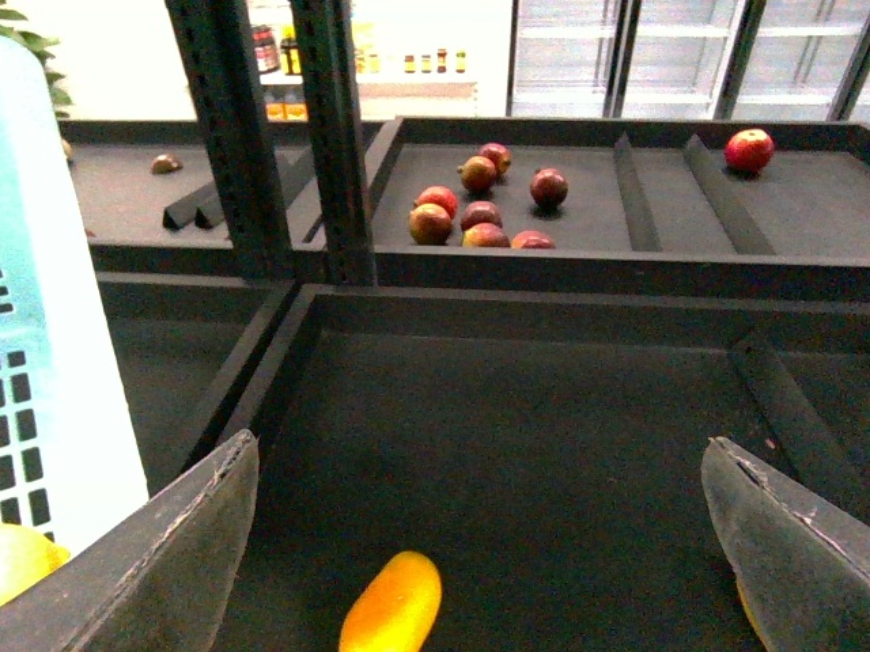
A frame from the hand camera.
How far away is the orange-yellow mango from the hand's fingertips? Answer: 40.1 cm
